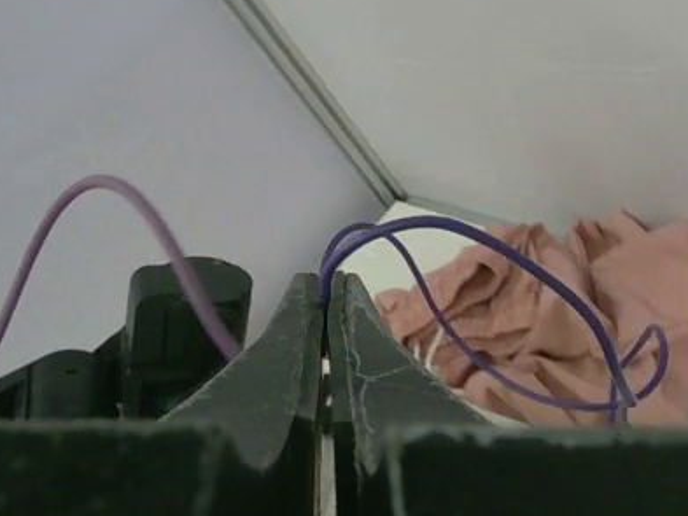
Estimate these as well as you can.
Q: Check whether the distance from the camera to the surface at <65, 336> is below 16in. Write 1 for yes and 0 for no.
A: 0
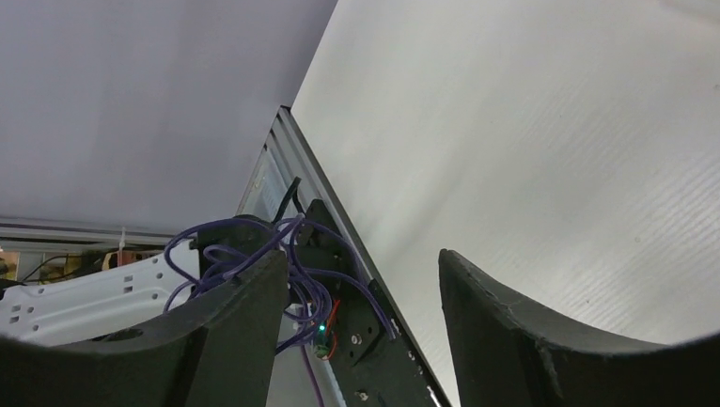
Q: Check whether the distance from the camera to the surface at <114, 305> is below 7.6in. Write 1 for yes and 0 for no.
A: 0
